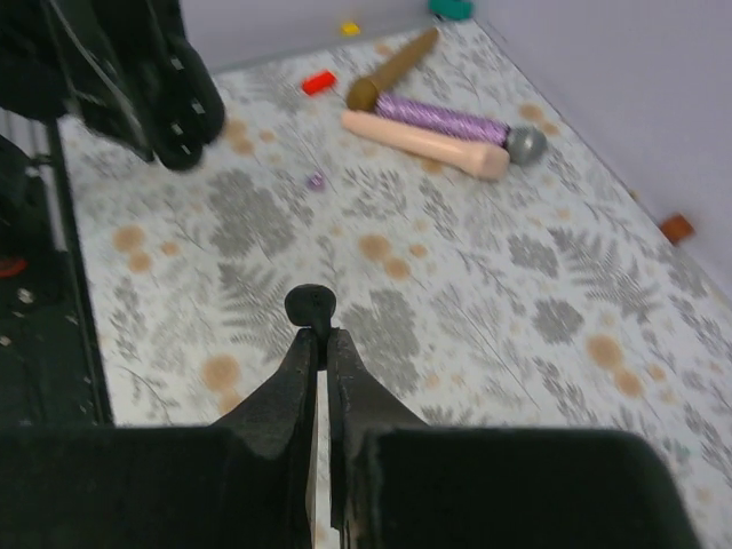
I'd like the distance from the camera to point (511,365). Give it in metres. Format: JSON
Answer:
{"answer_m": 0.556}
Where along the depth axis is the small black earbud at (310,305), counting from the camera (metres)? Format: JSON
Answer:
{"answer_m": 0.148}
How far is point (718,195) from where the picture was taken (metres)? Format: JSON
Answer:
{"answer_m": 0.614}
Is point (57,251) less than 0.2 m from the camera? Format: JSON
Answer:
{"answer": false}
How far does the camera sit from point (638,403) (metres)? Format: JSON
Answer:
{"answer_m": 0.548}
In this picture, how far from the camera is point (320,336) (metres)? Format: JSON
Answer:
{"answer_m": 0.135}
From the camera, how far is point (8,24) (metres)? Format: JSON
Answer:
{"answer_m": 0.334}
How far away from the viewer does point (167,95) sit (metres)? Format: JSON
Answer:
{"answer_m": 0.251}
